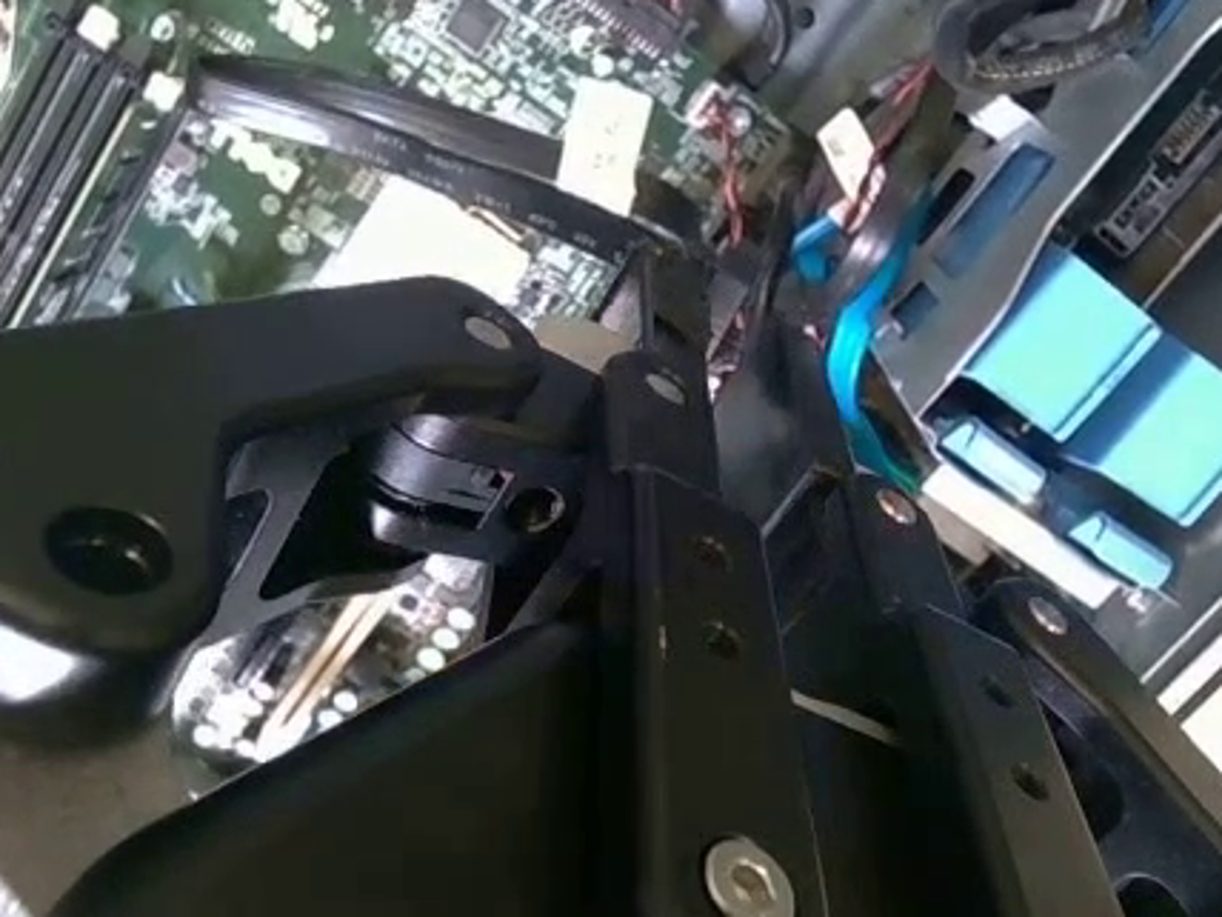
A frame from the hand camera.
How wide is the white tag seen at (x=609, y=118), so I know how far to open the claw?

Best guess: 1.3 centimeters.

